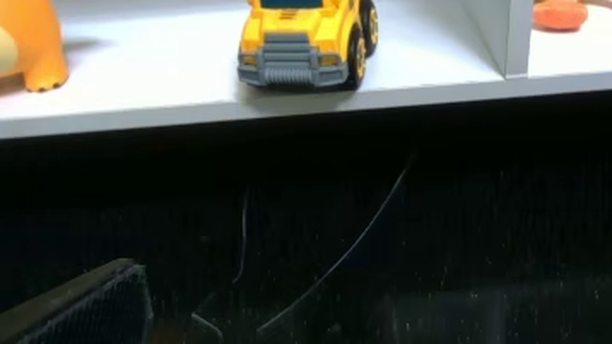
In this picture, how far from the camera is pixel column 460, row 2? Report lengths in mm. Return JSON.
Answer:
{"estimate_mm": 380}
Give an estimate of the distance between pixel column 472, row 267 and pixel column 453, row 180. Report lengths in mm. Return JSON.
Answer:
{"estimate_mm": 81}
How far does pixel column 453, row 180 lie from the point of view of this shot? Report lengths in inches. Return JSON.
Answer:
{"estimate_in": 14.5}
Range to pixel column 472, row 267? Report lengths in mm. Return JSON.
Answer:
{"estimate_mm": 303}
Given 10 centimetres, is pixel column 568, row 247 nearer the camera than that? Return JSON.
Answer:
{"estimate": false}
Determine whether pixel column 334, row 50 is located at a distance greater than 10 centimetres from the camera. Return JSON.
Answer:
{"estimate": true}
